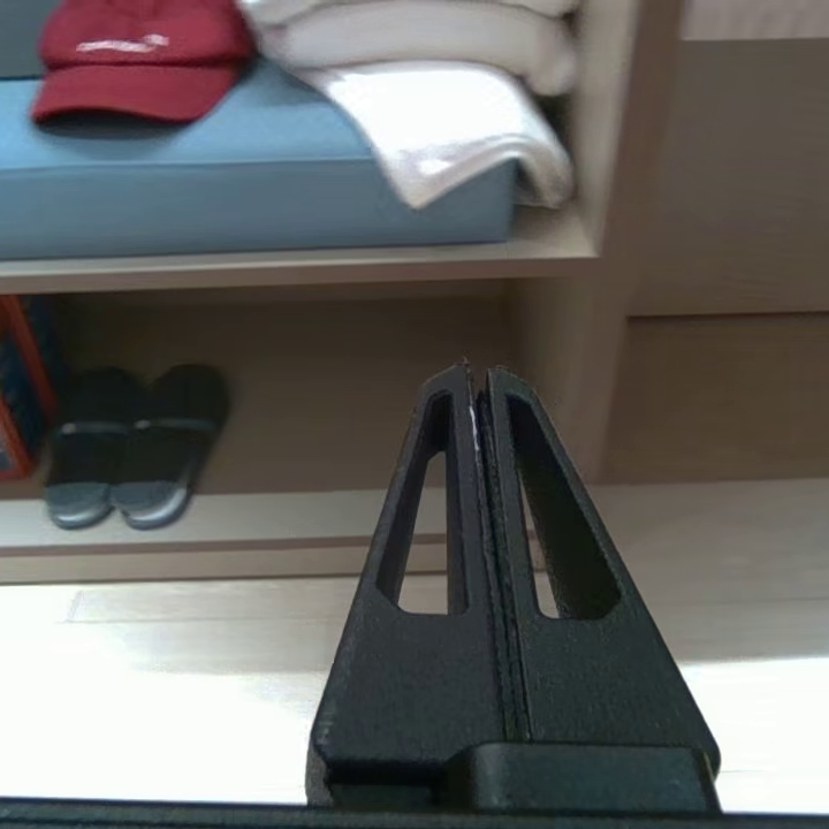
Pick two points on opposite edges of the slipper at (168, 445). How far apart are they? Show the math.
Real span ≈ 10.4 cm
Edges: (133, 429), (205, 462)
Span in pixels = √((205 - 133)² + (462 - 429)²) = 79 px
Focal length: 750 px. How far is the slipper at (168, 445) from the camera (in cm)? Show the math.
Distance = focal length · real span / span in pixels = 750 · 10.4 / 79 = 98.7 cm
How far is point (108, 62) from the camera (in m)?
0.650
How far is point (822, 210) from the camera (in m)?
1.175
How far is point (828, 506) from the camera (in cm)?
98.2
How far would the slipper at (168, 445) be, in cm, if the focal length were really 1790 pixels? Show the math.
Distance = focal length · real span / span in pixels = 1790 · 10.4 / 79 = 235.6 cm
